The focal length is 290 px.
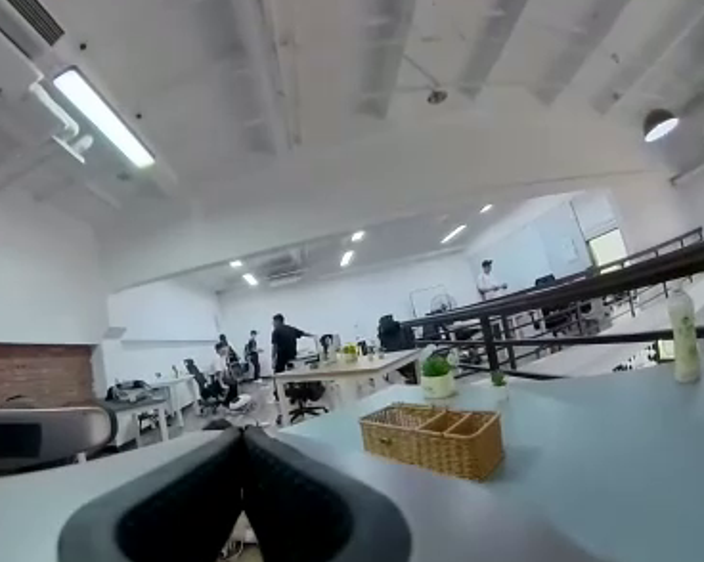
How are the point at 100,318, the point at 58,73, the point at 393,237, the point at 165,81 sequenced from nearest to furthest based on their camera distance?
1. the point at 58,73
2. the point at 165,81
3. the point at 100,318
4. the point at 393,237

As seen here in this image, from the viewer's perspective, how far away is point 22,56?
0.623 m

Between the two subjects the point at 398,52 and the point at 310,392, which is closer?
the point at 398,52

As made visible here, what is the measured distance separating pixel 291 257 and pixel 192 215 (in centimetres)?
265.9

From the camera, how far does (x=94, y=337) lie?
7.934 feet

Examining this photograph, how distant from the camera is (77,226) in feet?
7.992

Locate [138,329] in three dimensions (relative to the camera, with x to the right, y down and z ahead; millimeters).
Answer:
(-3052, 737, 3396)

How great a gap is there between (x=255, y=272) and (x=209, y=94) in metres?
3.638

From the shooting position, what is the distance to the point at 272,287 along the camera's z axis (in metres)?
5.662

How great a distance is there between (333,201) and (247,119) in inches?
53.14

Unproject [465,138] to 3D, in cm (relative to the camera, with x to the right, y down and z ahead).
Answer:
(161.4, -187.2, 385.1)

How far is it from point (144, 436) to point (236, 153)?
12.887 feet

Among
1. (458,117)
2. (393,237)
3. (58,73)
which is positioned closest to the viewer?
(58,73)

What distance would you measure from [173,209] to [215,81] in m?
1.692

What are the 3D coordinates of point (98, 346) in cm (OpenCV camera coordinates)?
(-294.4, 81.9, 249.8)

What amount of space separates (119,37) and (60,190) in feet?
5.709

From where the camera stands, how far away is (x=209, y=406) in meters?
4.423

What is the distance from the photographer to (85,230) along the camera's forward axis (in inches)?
101.31

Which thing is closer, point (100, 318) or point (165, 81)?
point (165, 81)

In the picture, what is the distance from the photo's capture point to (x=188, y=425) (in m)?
3.600

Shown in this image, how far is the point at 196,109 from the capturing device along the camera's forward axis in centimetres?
233.5

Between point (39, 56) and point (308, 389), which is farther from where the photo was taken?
point (308, 389)

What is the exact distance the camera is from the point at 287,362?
14.731 feet
